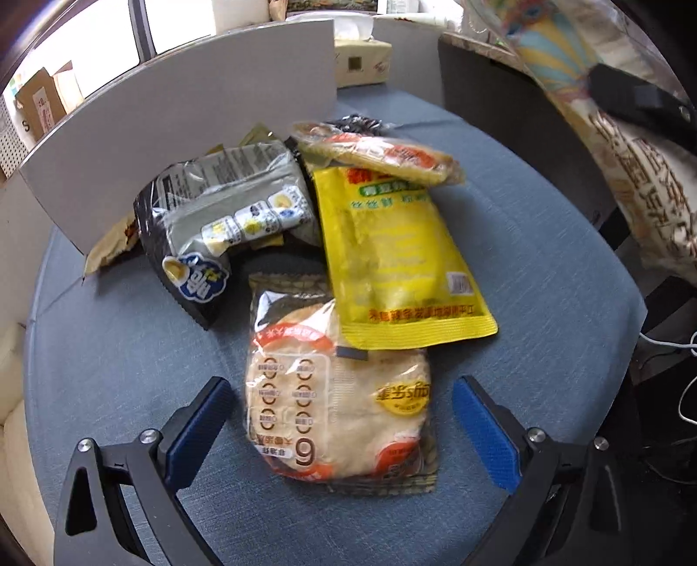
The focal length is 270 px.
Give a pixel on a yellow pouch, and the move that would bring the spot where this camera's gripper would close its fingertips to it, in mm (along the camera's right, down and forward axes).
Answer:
[392, 257], offset (23, -56, -5)

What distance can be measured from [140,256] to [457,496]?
24.5 centimetres

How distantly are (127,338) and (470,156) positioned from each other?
315 millimetres

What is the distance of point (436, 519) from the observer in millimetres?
85

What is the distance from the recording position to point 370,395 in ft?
0.32

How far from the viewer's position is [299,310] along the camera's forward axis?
0.11 m

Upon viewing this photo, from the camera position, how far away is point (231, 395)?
4.33 inches

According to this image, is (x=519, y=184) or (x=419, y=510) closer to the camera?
(x=419, y=510)

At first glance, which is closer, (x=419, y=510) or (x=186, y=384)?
(x=419, y=510)

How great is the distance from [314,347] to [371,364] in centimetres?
2.3

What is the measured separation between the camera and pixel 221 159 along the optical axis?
0.13m

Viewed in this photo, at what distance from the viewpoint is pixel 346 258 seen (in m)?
0.12

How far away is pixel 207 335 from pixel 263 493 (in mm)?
84

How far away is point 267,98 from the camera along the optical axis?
0.17 metres

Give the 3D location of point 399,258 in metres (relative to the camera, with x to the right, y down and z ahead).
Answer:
(0.027, -0.021, 0.126)

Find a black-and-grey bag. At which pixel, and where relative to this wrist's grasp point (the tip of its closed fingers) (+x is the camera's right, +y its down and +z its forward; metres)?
(227, 218), offset (-0.057, -0.076, -0.012)

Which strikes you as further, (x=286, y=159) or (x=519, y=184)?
(x=519, y=184)

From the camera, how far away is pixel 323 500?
0.300 feet

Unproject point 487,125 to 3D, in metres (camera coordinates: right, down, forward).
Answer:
(0.505, -0.622, 0.688)

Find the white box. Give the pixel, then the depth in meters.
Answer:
[183, 131], 0.151 meters
